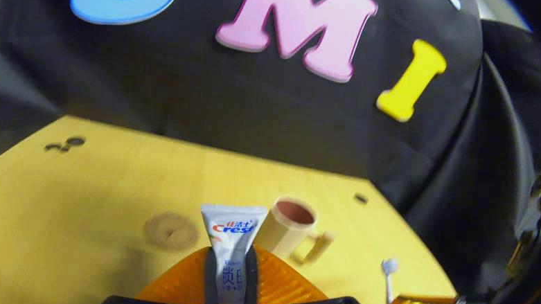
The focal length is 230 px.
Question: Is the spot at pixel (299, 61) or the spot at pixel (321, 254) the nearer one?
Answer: The spot at pixel (321, 254) is in front.

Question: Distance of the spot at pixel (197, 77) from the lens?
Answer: 48.6 cm or so.

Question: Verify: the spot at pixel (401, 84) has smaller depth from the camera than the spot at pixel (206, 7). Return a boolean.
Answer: False

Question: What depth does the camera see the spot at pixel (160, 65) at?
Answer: 44.3 cm or so.

